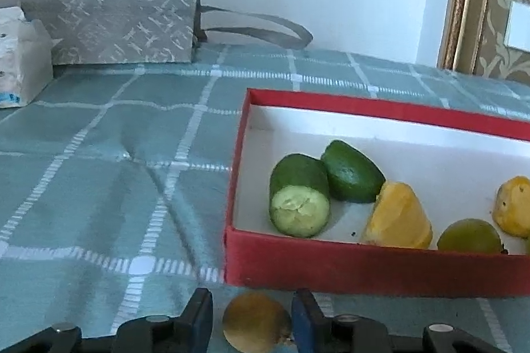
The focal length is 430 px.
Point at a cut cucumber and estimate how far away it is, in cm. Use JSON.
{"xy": [298, 186], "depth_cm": 22.4}
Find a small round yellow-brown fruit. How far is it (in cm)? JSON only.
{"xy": [257, 322], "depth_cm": 13.8}
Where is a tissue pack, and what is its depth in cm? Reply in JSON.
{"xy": [3, 65], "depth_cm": 34.4}
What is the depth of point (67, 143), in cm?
31.2
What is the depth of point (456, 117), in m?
0.344
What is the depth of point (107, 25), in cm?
45.7
